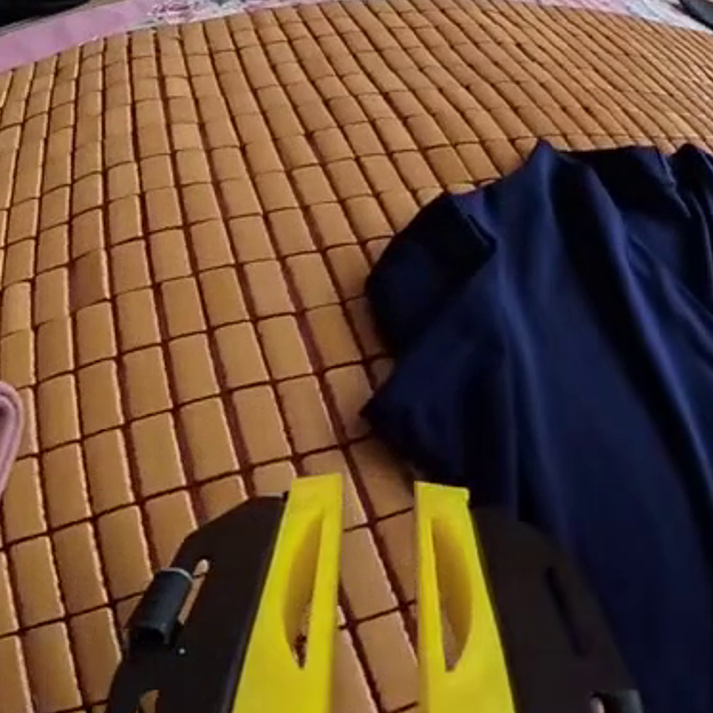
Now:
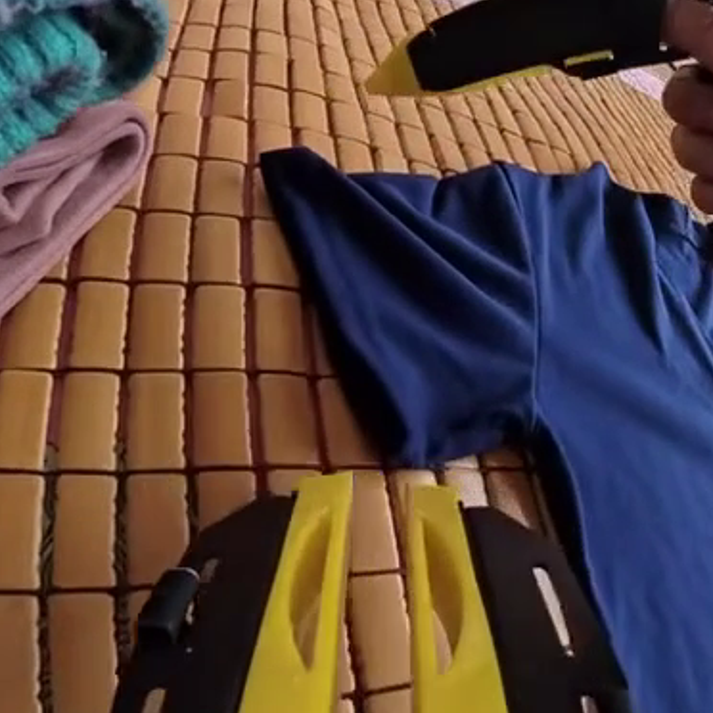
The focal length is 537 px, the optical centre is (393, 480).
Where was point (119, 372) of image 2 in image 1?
[66, 618]
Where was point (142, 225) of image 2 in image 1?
[46, 465]
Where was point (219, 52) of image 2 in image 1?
[76, 216]
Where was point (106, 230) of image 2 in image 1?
[20, 483]
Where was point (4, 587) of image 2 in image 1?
out of view
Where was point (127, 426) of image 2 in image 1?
[84, 664]
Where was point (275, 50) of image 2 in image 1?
[128, 185]
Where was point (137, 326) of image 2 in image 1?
[67, 571]
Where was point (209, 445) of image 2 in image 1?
hidden
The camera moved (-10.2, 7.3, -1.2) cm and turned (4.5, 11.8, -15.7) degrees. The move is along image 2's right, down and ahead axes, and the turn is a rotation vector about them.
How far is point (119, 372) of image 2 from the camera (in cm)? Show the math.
Same point in image 1: (66, 618)
Lens distortion: too large to triangulate
Estimated depth ≈ 19.1 cm
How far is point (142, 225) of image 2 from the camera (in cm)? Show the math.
Same point in image 1: (46, 465)
Lens distortion: too large to triangulate
Estimated depth ≈ 21.6 cm
